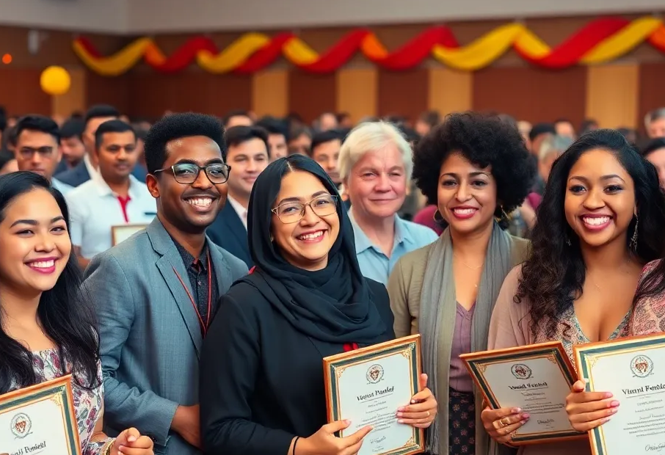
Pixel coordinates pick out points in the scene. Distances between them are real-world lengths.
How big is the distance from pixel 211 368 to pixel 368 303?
1.63 feet

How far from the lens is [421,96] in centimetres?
1704

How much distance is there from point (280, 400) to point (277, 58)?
1653cm

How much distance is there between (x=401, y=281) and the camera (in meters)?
3.21

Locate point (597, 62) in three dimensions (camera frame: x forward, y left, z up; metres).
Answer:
(15.16, -4.18, 2.61)

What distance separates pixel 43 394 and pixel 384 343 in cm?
90

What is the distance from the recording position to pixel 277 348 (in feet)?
8.39

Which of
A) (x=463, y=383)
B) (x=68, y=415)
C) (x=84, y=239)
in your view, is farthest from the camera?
(x=84, y=239)

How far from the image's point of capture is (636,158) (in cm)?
284

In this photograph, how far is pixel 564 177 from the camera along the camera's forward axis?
9.50 feet

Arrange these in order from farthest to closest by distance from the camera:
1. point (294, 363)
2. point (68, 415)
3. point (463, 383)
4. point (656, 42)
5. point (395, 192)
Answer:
point (656, 42) > point (395, 192) > point (463, 383) > point (294, 363) > point (68, 415)

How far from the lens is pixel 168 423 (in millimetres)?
2619

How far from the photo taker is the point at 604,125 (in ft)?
50.5

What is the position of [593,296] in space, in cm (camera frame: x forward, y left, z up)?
(283, -77, -21)

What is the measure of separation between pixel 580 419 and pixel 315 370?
70 centimetres

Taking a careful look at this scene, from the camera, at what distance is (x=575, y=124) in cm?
1579

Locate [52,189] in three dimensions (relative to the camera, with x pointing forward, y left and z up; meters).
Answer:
(2.48, 0.74, 0.10)

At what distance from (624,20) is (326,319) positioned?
44.2ft

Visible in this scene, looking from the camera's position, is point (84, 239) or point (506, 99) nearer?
point (84, 239)

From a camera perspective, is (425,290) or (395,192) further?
(395,192)

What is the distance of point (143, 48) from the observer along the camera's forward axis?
20.1m

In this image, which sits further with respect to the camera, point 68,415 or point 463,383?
point 463,383

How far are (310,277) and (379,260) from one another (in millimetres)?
1024
